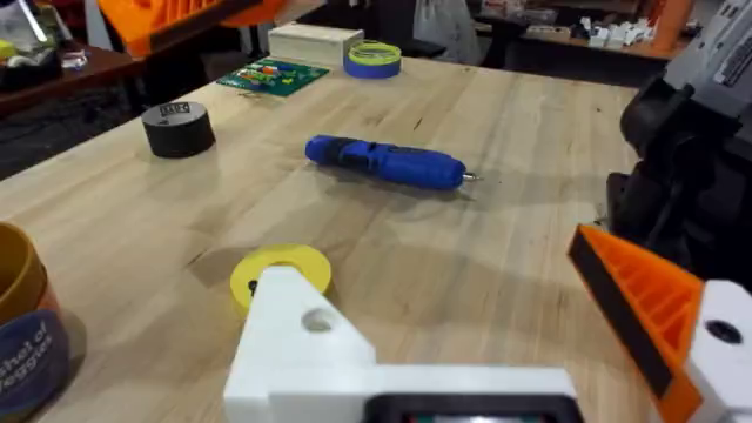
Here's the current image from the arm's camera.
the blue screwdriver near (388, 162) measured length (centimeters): 22.5
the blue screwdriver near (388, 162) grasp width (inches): 1.8
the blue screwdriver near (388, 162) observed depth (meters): 0.522
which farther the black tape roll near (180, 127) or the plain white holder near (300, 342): black tape roll
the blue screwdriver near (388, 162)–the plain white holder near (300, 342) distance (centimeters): 41.4
